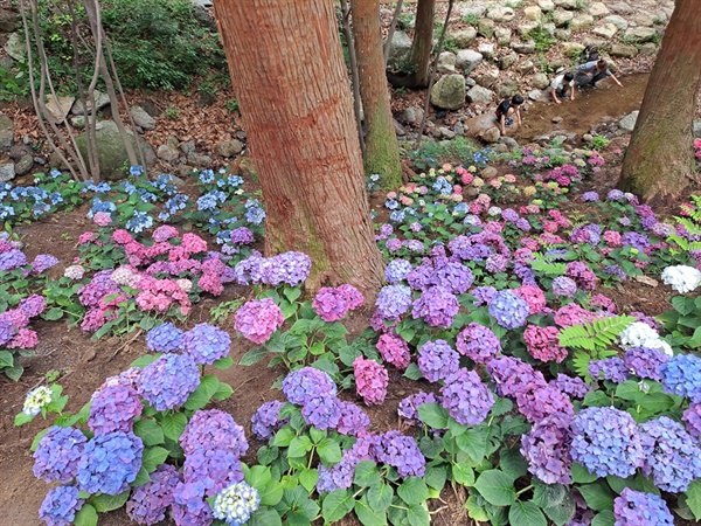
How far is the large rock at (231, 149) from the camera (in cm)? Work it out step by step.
Edges: (216, 151), (243, 144)
True size ≈ 38.0 cm
Apparent size = √((243 − 216)² + (151 − 144)²) = 28 px
Focal length ≈ 440 px
Distance = focal length × true size ÷ apparent size = 440 × 38.0 ÷ 28 = 597.1 cm
